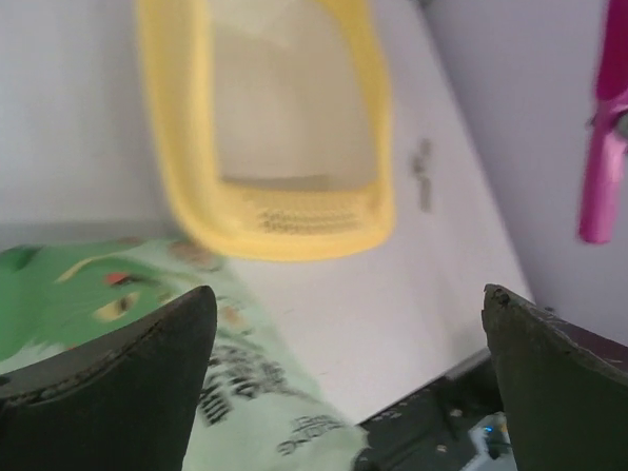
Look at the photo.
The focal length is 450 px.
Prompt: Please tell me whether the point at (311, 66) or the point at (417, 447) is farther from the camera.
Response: The point at (311, 66)

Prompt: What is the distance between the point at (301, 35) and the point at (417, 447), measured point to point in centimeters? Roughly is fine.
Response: About 57 centimetres

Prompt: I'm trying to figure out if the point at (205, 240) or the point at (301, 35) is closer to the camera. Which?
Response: The point at (205, 240)

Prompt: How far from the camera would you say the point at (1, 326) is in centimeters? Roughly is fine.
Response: About 29 centimetres

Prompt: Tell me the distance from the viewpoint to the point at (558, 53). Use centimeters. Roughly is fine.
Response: About 79 centimetres

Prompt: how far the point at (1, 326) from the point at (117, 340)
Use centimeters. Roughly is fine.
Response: About 24 centimetres

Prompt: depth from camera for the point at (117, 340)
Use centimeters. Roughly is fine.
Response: About 10 centimetres

